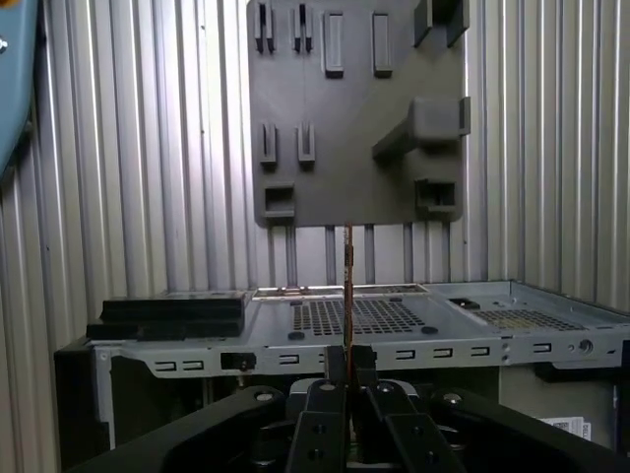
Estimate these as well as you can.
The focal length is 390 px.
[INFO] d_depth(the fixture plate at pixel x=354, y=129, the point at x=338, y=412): 276 millimetres.
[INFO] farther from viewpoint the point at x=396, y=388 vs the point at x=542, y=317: The point at x=542, y=317.
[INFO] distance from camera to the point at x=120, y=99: 366 millimetres.
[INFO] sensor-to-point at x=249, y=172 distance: 377 millimetres.
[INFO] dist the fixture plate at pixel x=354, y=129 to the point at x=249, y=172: 110 millimetres.
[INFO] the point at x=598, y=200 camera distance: 400 millimetres.
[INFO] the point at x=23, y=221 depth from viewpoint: 367 millimetres.
